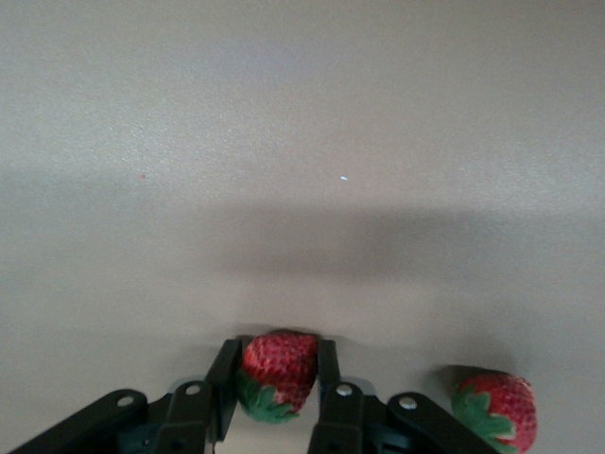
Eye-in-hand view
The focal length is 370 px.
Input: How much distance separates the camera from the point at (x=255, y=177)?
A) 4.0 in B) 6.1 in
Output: B
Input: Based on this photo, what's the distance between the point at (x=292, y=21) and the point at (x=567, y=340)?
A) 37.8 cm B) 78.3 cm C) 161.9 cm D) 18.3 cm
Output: D
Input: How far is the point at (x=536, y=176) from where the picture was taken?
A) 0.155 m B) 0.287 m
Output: A
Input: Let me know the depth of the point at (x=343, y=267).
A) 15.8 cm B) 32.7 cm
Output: A
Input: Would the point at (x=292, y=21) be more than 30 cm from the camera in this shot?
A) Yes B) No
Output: B
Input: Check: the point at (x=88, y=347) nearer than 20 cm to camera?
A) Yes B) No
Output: A
